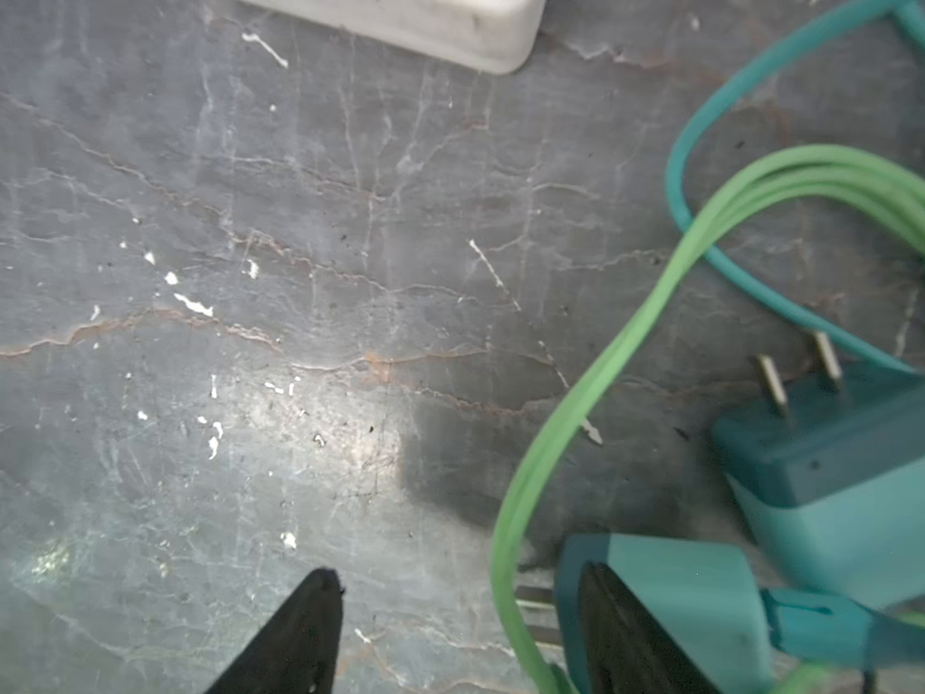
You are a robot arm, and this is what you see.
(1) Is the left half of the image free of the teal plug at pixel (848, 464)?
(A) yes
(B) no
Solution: A
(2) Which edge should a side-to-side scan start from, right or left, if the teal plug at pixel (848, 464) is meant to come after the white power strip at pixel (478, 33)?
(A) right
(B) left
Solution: B
